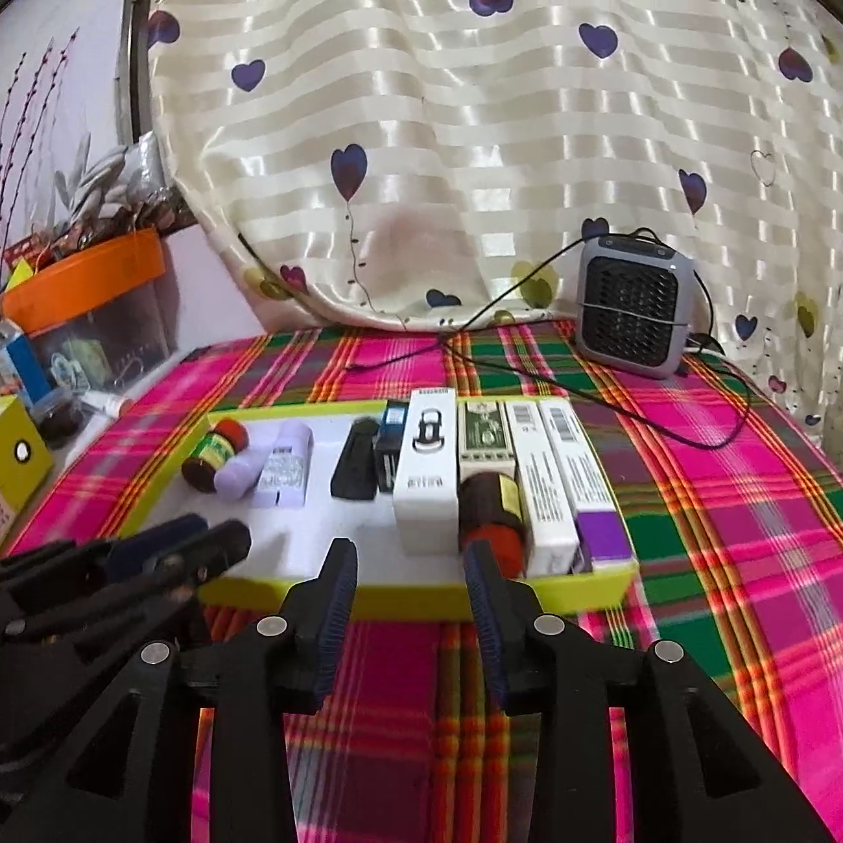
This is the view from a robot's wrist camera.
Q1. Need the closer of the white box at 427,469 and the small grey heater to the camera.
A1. the white box

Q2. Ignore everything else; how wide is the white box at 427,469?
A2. 3.0 cm

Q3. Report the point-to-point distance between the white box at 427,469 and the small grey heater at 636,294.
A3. 28.0 cm

